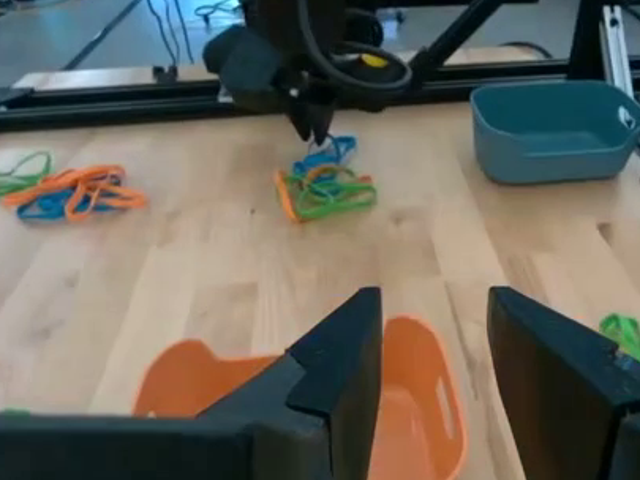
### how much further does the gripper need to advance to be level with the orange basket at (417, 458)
0.122 metres

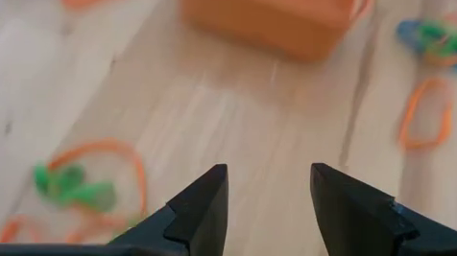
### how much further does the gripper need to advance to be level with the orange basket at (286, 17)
0.136 metres

